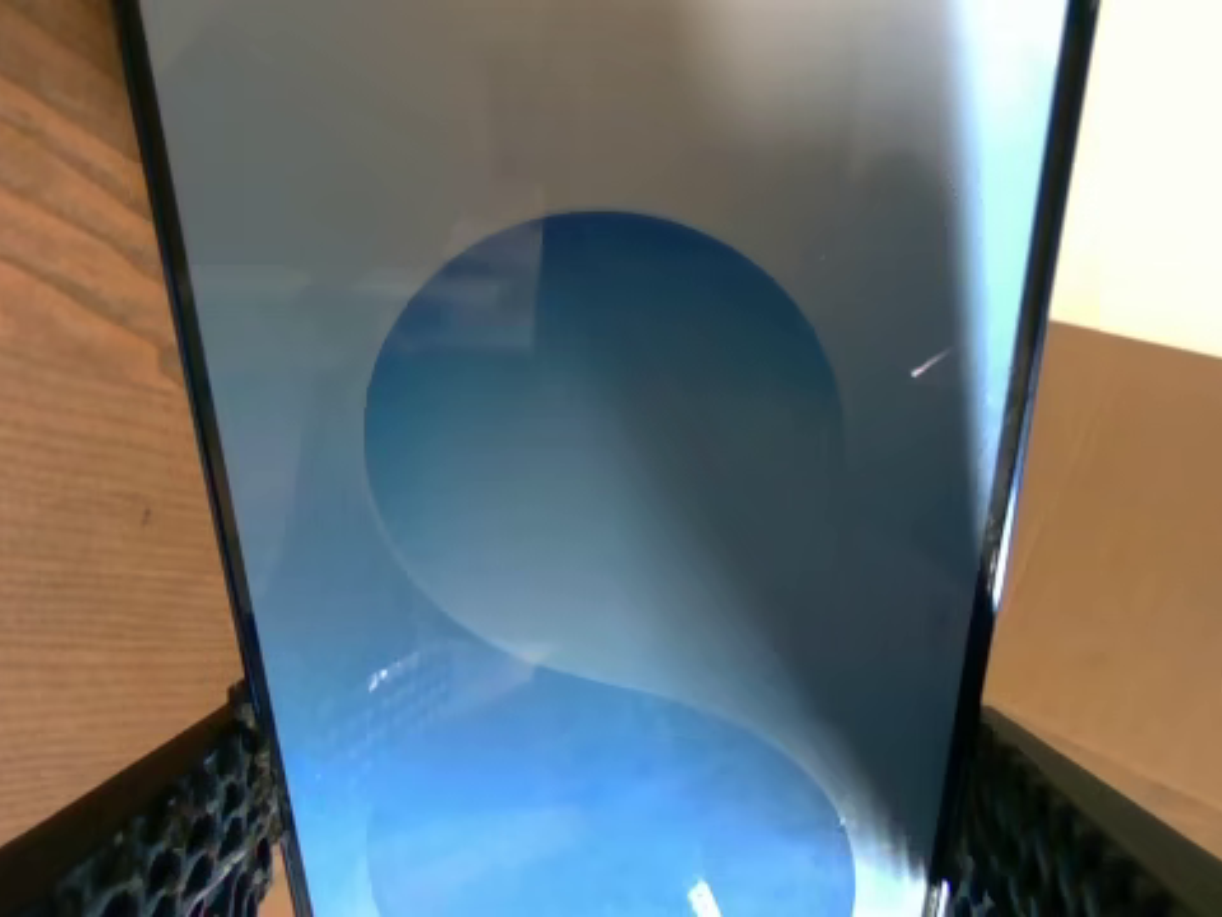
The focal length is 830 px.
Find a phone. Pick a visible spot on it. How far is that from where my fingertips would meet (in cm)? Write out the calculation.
Where the fingertips would meet: pixel (608, 752), depth ≈ 9.5 cm
Phone: pixel (614, 250), depth ≈ 6.9 cm
Forward = object depth - fingertip depth = 6.9 - 9.5 = -2.6 cm
Right of the fingertips ≈ 0.1 cm
Down from the fingertips ≈ -5.1 cm
Total distance = sqrt(forward^2 + right^2 + down^2) = sqrt((-2.6)^2 + 0.1^2 + (-5.1)^2) = 5.7 cm
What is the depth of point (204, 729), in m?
0.08
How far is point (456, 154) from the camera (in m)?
0.07
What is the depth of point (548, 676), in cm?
8.3
